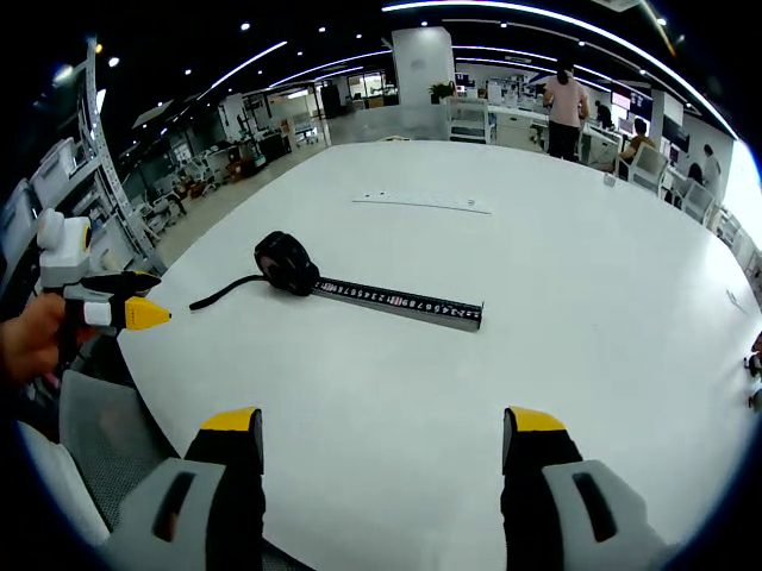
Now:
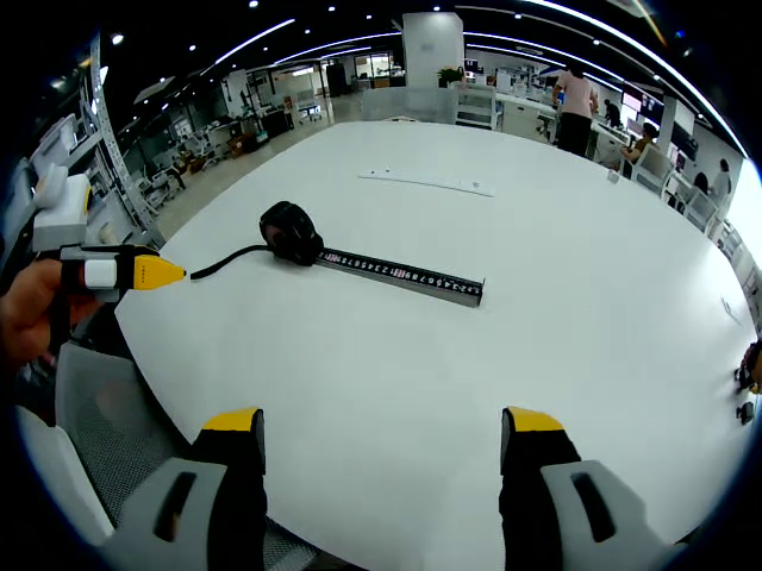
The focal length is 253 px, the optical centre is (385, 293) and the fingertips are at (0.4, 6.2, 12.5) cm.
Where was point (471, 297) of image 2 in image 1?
[470, 321]
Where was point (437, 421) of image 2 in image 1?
[439, 444]
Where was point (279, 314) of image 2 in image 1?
[277, 345]
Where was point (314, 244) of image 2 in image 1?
[310, 274]
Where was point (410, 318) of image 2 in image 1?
[408, 346]
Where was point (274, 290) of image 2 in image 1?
[271, 320]
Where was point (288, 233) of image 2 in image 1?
[282, 265]
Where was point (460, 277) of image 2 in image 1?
[458, 302]
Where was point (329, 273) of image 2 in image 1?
[325, 302]
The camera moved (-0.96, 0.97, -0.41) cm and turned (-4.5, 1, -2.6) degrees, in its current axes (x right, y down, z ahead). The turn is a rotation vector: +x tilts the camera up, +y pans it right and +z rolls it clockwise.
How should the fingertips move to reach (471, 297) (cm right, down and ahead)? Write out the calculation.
In image 1: (470, 321)
Lens distortion: small
With the camera's turn undone = (470, 321) rotated by (4.5, -1, 2.6) degrees = (464, 305)
Disparity in y = 305 - 297 = 8 px, too small to triangulate
Depth ≈ 27.2 cm
Right of the camera ≈ 9.6 cm
Down from the camera ≈ 0.4 cm
Offset = (right, down, depth) - fingertips = (9.6, 0.4, 27.2) - (0.4, 6.2, 12.5) = (9.2, -5.8, 14.7) cm
Between the fingers? no
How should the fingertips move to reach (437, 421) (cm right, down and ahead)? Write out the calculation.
In image 1: (439, 444)
Lens distortion: significant, but it mostly cancels in the depth
With the camera's turn undone = (439, 444) rotated by (4.5, -1, 2.6) degrees = (426, 420)
Disparity in x = 426 - 437 = -11 px
Pixels from centre = 426 - 385 = 41 px
Depth = (focal length × move right - pixels from centre × move ahead) / disparity = (253 × (-0.96) - 41 × (-0.41)) / (-11) = (-242.88 - (-16.81)) / (-11) = -226.07 / (-11) = 20.6 cm
Right of the camera ≈ 4.7 cm
Down from the camera ≈ 11.7 cm
Offset = (right, down, depth) - fingertips = (4.7, 11.7, 20.6) - (0.4, 6.2, 12.5) = (4.3, 5.5, 8.1) cm
Between the fingers? no
